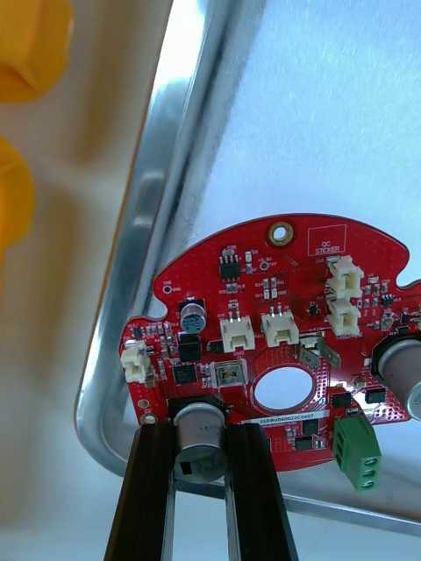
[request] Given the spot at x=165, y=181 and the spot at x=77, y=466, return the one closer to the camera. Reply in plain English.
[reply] The closer one is the spot at x=165, y=181.
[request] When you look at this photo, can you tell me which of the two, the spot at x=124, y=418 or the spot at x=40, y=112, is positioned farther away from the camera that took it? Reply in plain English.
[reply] The spot at x=124, y=418 is the more distant one.
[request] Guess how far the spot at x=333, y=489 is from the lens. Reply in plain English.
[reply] I'd estimate 18.1cm.
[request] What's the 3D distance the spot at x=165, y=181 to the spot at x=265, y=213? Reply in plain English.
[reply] I'd say 4.8cm.
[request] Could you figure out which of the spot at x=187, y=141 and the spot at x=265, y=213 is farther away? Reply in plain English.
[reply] The spot at x=265, y=213.
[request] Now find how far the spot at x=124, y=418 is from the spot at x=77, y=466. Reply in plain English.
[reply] It comes to 6.1cm.
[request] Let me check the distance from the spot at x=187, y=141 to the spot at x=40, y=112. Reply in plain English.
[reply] Close to 6.0cm.
